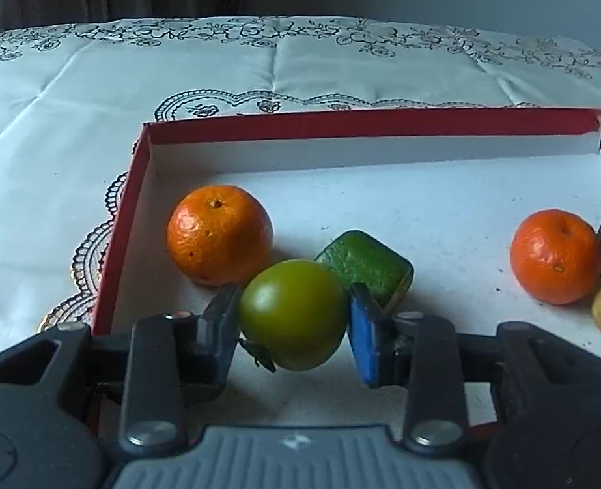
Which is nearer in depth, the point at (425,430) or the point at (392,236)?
The point at (425,430)

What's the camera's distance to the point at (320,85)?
Roughly 14.8 inches

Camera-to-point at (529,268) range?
Roughly 7.6 inches

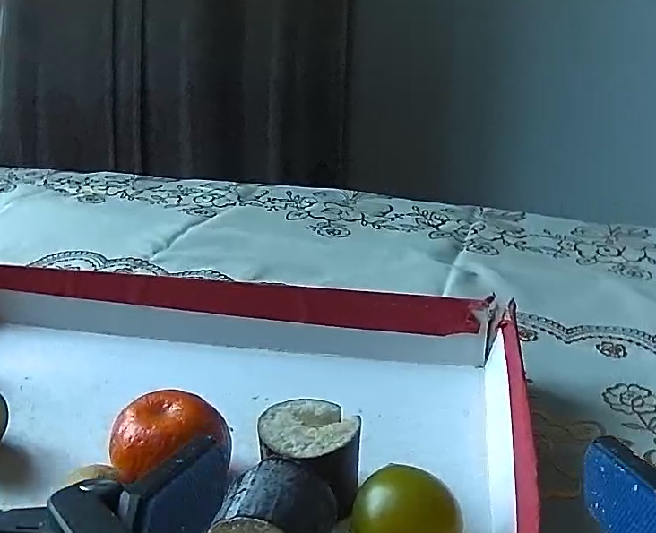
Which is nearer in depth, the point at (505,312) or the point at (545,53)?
The point at (505,312)

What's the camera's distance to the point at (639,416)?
Roughly 11.2 inches

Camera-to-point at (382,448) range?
Roughly 10.3 inches

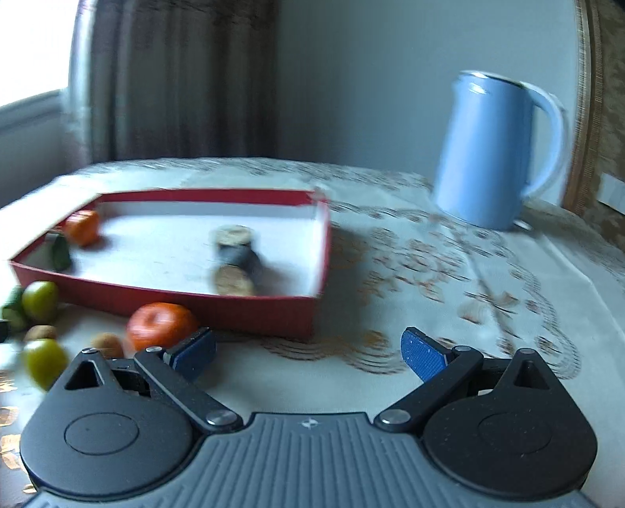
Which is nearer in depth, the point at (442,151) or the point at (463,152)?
The point at (463,152)

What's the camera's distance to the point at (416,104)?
Roughly 35.7 inches

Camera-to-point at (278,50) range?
Roughly 43.6 inches

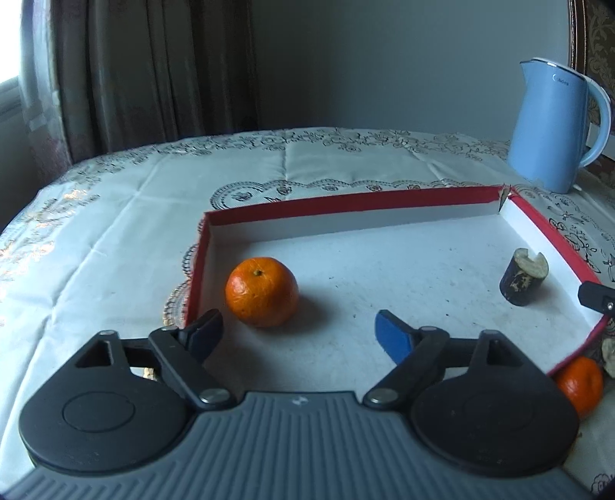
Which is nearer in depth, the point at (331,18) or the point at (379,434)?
The point at (379,434)

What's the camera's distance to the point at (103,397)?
Roughly 2.0 inches

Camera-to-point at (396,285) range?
Roughly 7.8 inches

